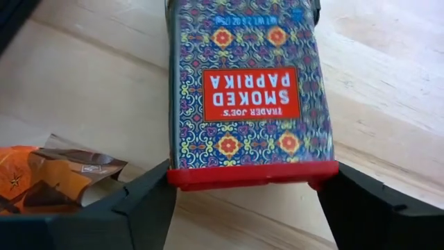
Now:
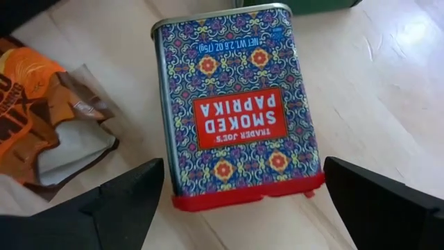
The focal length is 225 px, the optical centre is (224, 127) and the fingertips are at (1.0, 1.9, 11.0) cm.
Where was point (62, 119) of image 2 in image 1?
[82, 188]
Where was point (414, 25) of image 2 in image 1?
out of view
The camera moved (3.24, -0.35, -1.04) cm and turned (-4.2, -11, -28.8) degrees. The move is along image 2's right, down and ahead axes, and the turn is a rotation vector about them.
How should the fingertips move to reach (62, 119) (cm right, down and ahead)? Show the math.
Same point in image 1: (82, 188)
Lens distortion: small
With the camera's turn undone = (82, 188) rotated by (4.2, 11, 28.8) degrees = (129, 108)
Shift in x = 129 - 62 = 67 px
Pixels from centre = 129 - 224 = -95 px
Depth = (focal length * move right - pixels from centre * move ahead) / shift = (225 * 3.24 - (-95) * (-1.04)) / 67 = (729 - 98.8) / 67 = 630.2 / 67 = 9.4 cm
Right of the camera = (x - centre x) * depth / focal length = (62 - 224) * 9.4 / 225 = -6.8 cm
Down from the camera = (y - centre y) * depth / focal length = (119 - 127) * 9.4 / 225 = -0.3 cm
Offset = (right, down, depth) - fingertips = (-6.8, -0.3, 9.4) - (1.0, 1.9, 11.0) = (-7.8, -2.2, -1.6) cm
Between the fingers? no
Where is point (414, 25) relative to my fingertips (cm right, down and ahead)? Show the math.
Same point in image 1: out of view, so can't triangulate
Depth ~ 14.7 cm
Right of the camera ~ 12.6 cm
Down from the camera ~ -6.7 cm
Offset = (right, down, depth) - fingertips = (12.6, -6.7, 14.7) - (1.0, 1.9, 11.0) = (11.6, -8.6, 3.7) cm
Between the fingers? no
